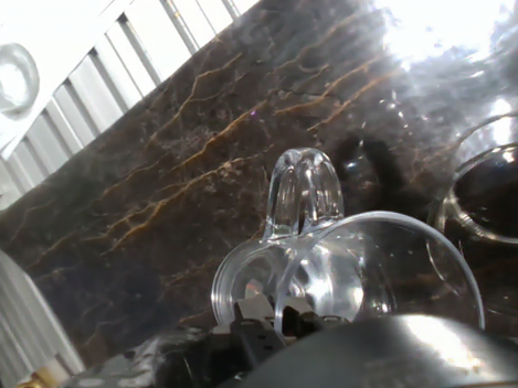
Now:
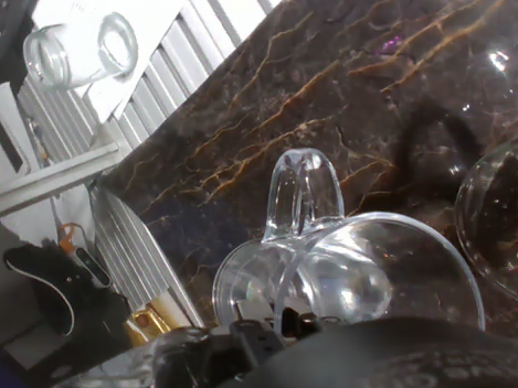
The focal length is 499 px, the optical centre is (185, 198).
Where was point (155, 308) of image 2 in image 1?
[42, 378]
